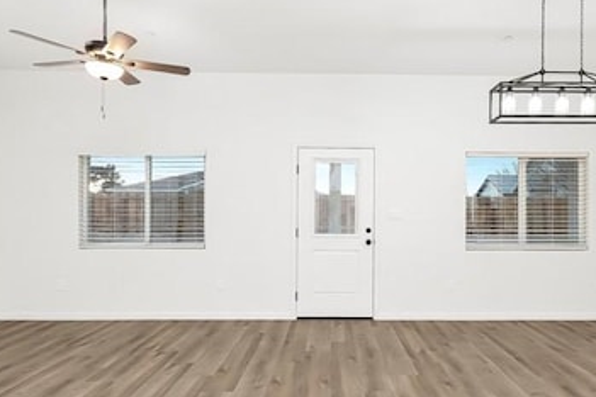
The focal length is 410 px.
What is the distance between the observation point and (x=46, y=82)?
18.4ft

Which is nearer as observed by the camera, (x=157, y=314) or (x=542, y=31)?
(x=542, y=31)

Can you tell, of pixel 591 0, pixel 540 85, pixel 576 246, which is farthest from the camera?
pixel 576 246

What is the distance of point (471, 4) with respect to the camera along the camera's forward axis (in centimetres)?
382

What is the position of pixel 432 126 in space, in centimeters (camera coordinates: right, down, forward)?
(174, -90, 515)

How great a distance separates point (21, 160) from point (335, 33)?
418cm

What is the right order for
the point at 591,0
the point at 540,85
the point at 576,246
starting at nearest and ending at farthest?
the point at 540,85
the point at 591,0
the point at 576,246

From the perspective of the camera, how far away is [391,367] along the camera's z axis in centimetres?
337

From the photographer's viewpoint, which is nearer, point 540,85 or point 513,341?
point 540,85

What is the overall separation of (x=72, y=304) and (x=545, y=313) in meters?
5.93

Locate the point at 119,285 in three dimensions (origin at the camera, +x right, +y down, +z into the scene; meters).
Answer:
(-2.18, 1.12, 5.41)

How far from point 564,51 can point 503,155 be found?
1.33m

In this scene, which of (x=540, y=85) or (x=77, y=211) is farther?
(x=77, y=211)

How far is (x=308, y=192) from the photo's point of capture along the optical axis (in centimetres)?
529

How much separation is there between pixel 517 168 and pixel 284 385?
4051 millimetres

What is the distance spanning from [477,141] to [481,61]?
37.6 inches

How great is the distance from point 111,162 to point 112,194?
416 millimetres

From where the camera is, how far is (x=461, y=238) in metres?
5.02

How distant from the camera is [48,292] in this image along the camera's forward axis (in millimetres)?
5464

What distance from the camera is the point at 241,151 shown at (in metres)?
5.38

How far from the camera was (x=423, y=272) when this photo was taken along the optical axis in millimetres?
5041

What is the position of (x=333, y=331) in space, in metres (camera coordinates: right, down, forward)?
(0.43, 1.52, 4.60)

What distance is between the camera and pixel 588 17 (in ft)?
12.7
